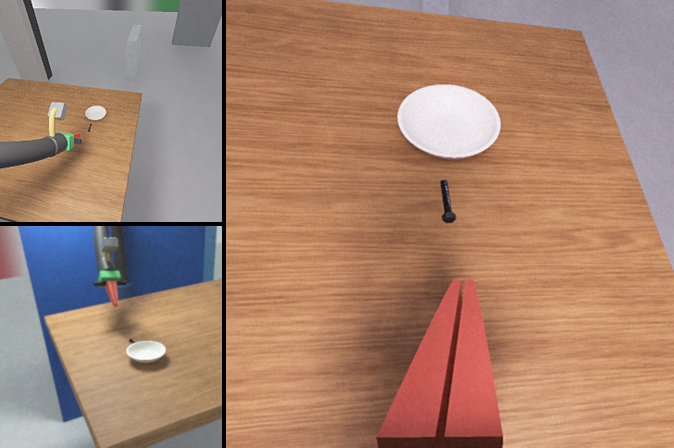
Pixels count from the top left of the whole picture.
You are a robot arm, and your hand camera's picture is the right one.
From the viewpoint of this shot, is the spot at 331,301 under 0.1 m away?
no
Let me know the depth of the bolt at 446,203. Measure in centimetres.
24.7 cm from the camera.
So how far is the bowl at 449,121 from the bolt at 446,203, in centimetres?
My estimate is 9.3 cm.
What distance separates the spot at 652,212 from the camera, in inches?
The camera is 39.8 in from the spot at 652,212.
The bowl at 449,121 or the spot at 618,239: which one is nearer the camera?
The spot at 618,239 is closer to the camera.
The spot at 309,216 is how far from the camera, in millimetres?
Maybe 245 mm.
